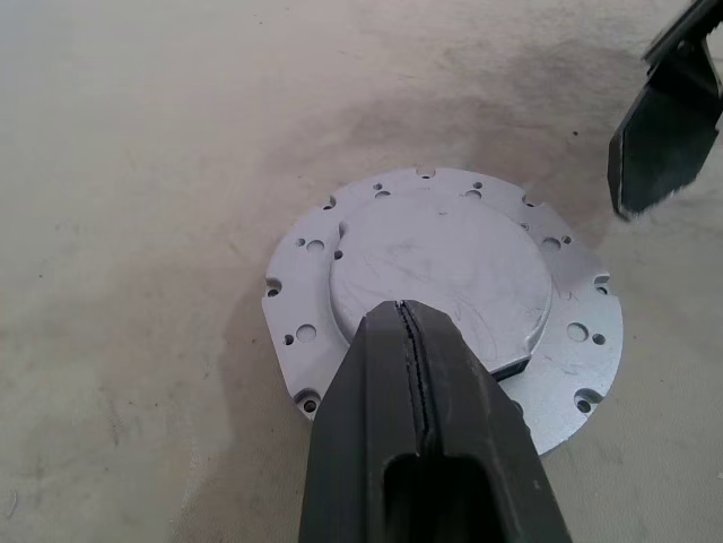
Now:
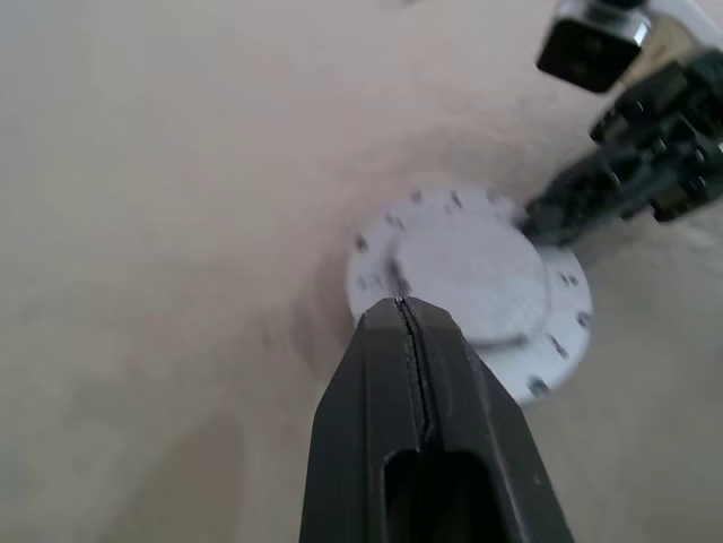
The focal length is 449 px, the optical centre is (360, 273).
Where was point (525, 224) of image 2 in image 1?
moved
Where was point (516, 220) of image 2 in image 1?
moved
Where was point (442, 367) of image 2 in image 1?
on the gripper
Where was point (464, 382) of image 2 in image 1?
on the gripper
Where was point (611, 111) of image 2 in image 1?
moved
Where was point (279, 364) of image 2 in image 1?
[141, 491]
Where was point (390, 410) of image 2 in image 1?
on the gripper
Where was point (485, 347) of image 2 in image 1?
hidden
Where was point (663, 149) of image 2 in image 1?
moved
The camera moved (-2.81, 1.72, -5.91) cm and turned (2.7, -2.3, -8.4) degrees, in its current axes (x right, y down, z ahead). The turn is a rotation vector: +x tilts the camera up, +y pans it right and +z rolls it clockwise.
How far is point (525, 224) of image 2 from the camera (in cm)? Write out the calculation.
Same point in image 1: it moved, so can't triangulate
Estimated depth ≈ 17.3 cm
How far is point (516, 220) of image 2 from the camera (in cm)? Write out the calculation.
Same point in image 1: it moved, so can't triangulate
Estimated depth ≈ 18.0 cm
